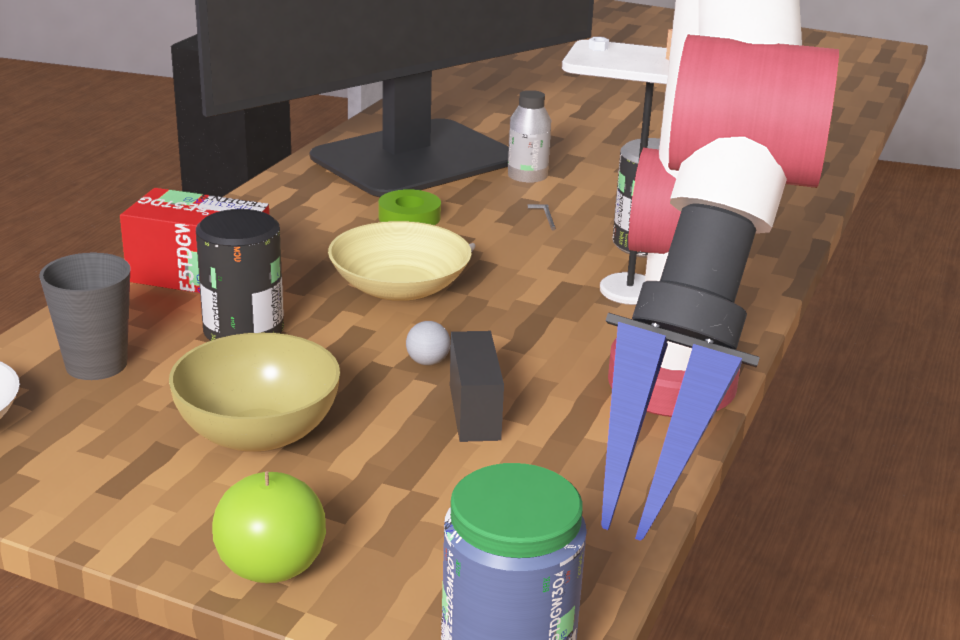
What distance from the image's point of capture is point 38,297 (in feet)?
9.585

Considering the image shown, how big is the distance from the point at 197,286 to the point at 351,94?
2064 mm

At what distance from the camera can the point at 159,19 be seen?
165.65 inches

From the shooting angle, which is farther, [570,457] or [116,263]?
[116,263]

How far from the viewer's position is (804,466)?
2.441 metres

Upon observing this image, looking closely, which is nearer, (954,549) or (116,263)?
(116,263)

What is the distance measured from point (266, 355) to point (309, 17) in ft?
1.587

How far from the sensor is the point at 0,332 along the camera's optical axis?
2778 mm

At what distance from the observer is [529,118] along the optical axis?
1.532 meters

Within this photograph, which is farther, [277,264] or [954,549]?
[954,549]

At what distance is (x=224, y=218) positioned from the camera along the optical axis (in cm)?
117.8

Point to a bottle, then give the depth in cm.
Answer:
[529,139], 153.9 cm

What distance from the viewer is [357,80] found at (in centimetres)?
151.1

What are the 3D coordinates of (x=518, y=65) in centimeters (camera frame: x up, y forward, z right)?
(38.1, 196.5, 5.8)

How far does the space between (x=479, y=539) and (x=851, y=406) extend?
200.7 centimetres

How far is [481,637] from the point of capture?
79.8 centimetres

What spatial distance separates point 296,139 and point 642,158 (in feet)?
9.454

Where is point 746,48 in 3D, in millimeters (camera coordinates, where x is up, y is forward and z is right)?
(166, 804, 163)
